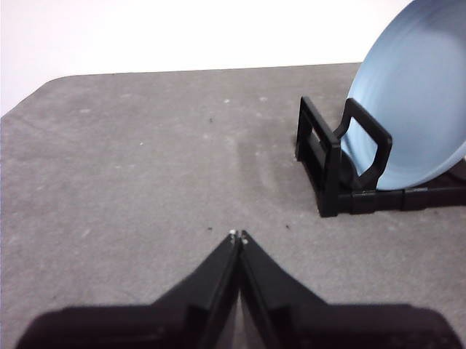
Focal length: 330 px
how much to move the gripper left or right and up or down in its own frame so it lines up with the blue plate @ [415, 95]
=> 18.3 cm to the right and 2.8 cm up
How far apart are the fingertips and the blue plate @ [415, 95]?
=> About 30.0 cm
